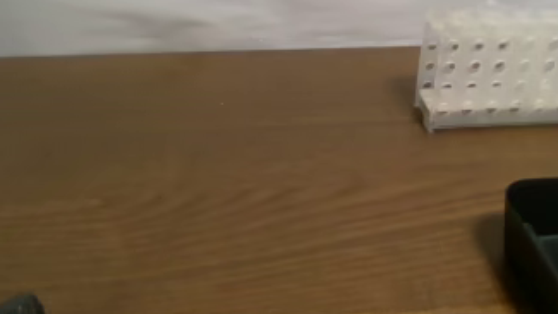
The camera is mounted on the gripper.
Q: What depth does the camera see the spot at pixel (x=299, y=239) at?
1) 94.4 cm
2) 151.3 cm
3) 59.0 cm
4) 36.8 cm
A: 4)
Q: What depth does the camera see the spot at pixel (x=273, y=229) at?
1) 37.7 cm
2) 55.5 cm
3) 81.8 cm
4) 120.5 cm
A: 1)
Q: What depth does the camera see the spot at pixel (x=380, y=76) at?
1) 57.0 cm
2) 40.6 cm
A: 1)
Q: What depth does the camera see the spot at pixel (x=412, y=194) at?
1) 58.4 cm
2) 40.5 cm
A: 2)
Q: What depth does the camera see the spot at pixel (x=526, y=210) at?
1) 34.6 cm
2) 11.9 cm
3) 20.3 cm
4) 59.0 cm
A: 1)
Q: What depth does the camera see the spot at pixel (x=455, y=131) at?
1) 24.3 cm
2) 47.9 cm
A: 2)
